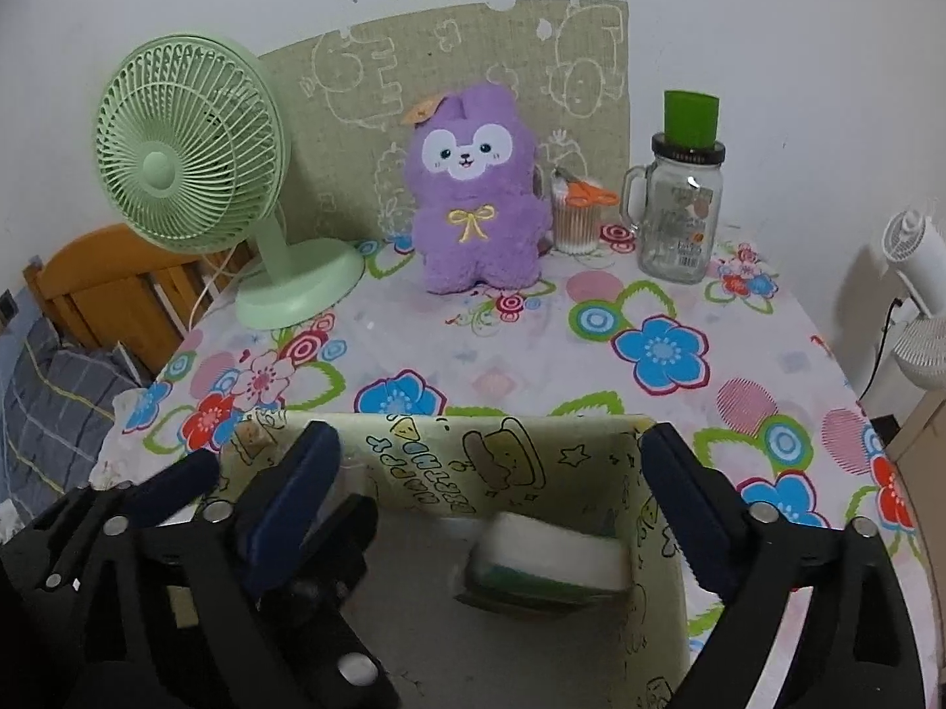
The purple plush toy at x=479, y=222 measures 0.12 m across.
From the lens, the purple plush toy at x=479, y=222 is about 0.37 m away.
